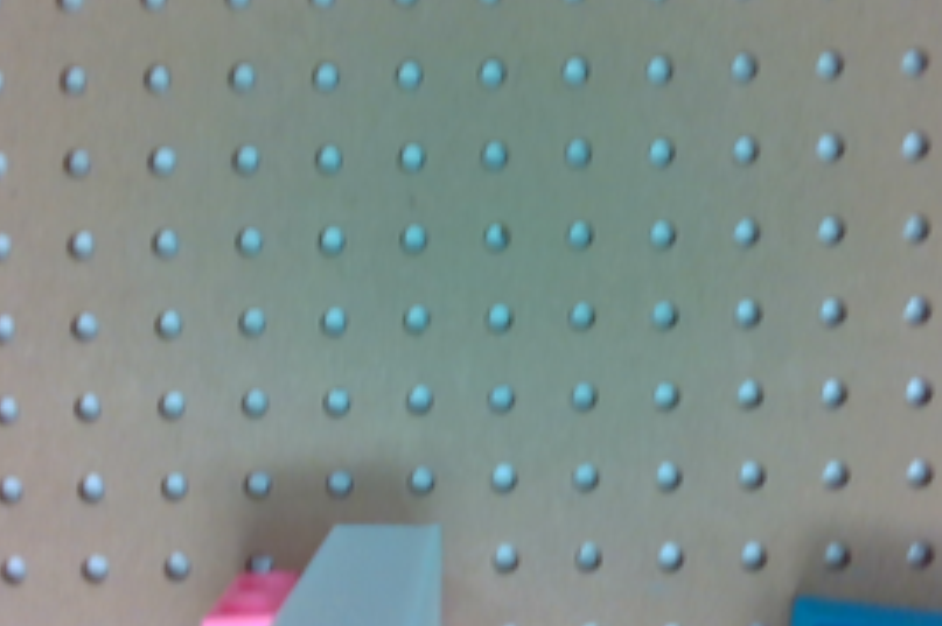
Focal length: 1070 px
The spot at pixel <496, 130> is 0.0 centimetres above the table.
